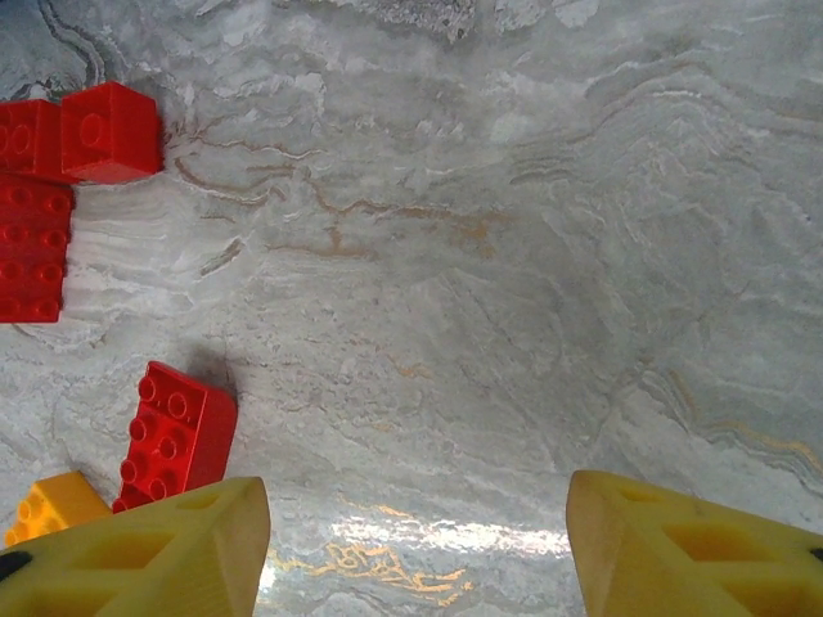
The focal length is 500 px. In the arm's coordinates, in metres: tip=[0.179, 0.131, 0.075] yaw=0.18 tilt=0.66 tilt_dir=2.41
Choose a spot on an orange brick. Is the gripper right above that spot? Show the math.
Orange brick: at (45, 508)
Going straight down, the gripper lands at: (508, 439)
Gap right in the image ≈ -0.192 m
Gap up in the image ≈ -0.037 m
Image right, in the arm's axes = (cos(yaw), sin(yaw)) = (cos(0.18), sin(0.18)) = (0.984, 0.179)
Image up, in the arm's axes = (-sin(yaw), cos(yaw)) = (-0.179, 0.984)
Move = gap right × image right + gap up × image up = -0.192 × (0.984, 0.179) + (-0.037) × (-0.179, 0.984) = (-0.182, -0.071) m
Goal = tip + move = (0.179, 0.131) + (-0.182, -0.071) = (-0.003, 0.060) m
Length of the move = √((-0.182)² + (-0.071)²) = 0.195 m
Lined up (within 0.02 m)? 0.195 ≥ 0.02, so no
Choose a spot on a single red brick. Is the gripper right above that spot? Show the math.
Single red brick: at (174, 431)
Going straight down, the gripper lands at: (508, 439)
Gap right in the image ≈ -0.115 m
Gap up in the image ≈ 0.000 m
Image right, in the arm's axes = (cos(yaw), sin(yaw)) = (cos(0.18), sin(0.18)) = (0.984, 0.179)
Image up, in the arm's axes = (-sin(yaw), cos(yaw)) = (-0.179, 0.984)
Move = gap right × image right + gap up × image up = -0.115 × (0.984, 0.179) + 0.000 × (-0.179, 0.984) = (-0.113, -0.021) m
Goal = tip + move = (0.179, 0.131) + (-0.113, -0.021) = (0.066, 0.110) m
Length of the move = √((-0.113)² + (-0.021)²) = 0.115 m
Lined up (within 0.02 m)? 0.115 ≥ 0.02, so no
